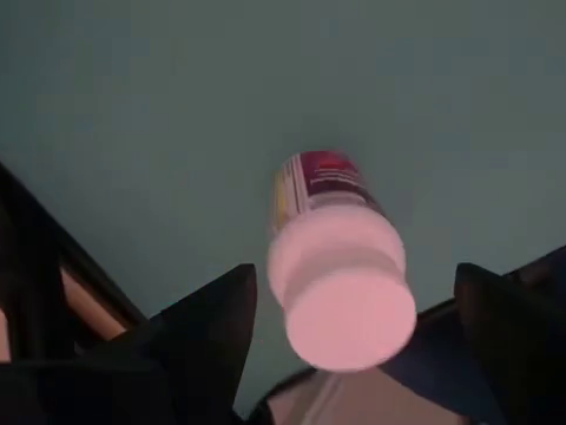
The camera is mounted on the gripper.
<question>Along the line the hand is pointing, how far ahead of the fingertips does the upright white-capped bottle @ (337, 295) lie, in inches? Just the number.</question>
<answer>0.9</answer>
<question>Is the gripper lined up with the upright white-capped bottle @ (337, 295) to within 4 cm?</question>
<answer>yes</answer>
